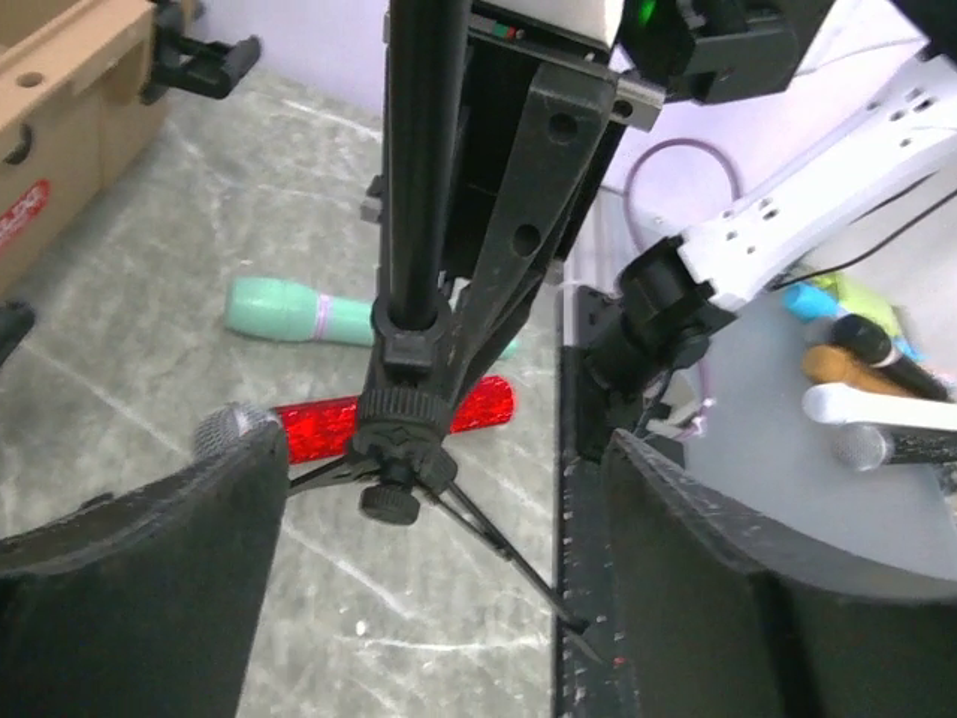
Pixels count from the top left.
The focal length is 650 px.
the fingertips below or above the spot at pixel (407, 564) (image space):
Above.
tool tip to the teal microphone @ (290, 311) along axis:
23.7 centimeters.
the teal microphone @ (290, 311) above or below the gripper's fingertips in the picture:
Above.
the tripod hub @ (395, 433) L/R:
Left.
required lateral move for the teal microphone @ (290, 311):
Left.
